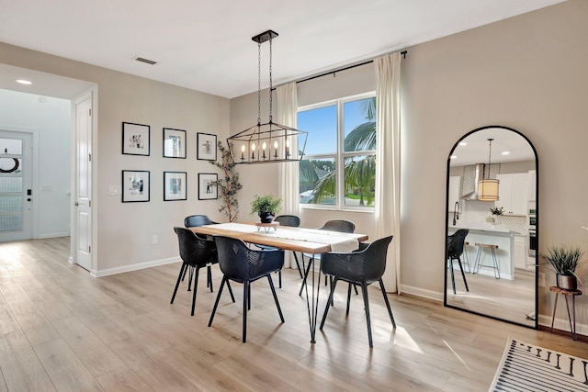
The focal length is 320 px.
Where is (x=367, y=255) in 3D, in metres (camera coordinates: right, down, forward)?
(0.59, 0.48, 2.52)

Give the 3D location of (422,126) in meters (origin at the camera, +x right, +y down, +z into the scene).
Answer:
(1.46, -0.80, 3.61)

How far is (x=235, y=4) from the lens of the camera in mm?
2850

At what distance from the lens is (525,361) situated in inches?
91.0

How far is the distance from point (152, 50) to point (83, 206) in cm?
259

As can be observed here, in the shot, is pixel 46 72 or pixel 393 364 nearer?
pixel 393 364

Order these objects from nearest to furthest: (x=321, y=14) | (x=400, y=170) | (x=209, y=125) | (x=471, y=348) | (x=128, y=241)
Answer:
1. (x=471, y=348)
2. (x=321, y=14)
3. (x=400, y=170)
4. (x=128, y=241)
5. (x=209, y=125)

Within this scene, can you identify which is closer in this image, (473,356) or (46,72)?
(473,356)

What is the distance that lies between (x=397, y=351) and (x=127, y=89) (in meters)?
4.82

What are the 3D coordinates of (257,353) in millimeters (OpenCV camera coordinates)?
(-276, 1201, 2398)

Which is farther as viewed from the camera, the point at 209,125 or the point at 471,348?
the point at 209,125

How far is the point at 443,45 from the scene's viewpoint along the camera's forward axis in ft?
11.3

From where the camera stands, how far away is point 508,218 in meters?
3.05

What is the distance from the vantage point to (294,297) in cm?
359

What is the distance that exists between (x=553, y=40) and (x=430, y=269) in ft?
8.09

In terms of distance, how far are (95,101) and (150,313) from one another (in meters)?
3.12

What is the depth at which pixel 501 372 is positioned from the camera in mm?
2160

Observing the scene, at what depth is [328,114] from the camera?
4645 mm

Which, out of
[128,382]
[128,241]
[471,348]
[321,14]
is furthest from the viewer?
[128,241]

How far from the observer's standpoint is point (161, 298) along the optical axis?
3.54 meters

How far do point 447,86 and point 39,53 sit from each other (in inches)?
191

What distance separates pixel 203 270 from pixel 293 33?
3.39m

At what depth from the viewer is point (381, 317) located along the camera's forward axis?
306 cm
